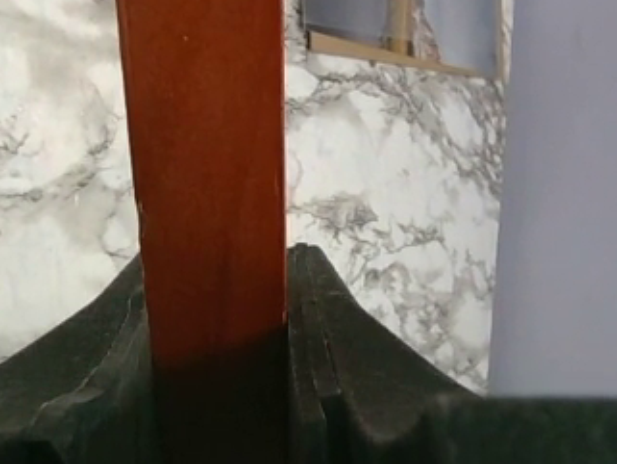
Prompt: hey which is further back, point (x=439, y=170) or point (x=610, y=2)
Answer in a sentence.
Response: Of point (x=439, y=170) and point (x=610, y=2), the one sitting further away is point (x=610, y=2).

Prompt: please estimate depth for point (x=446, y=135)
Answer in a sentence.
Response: As far as I can tell, point (x=446, y=135) is 30.7 inches from the camera.

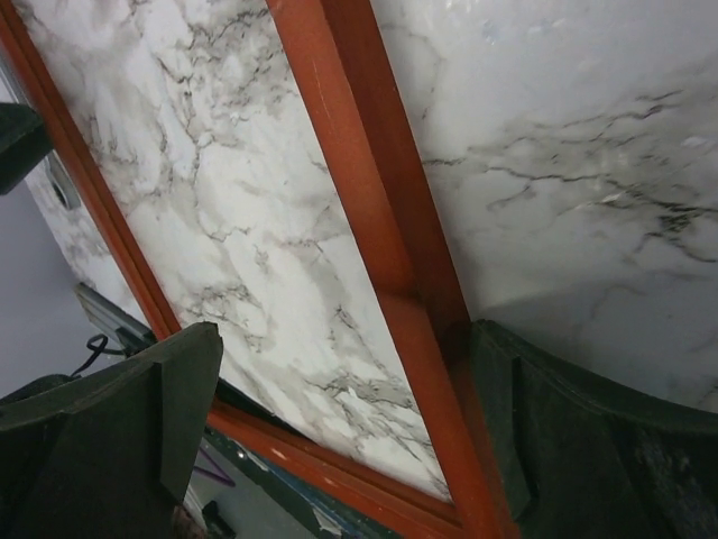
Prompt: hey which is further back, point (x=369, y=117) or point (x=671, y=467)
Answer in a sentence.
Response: Of point (x=369, y=117) and point (x=671, y=467), the one sitting further away is point (x=369, y=117).

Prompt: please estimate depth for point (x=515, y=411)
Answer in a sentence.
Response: As far as I can tell, point (x=515, y=411) is 4.2 inches from the camera.

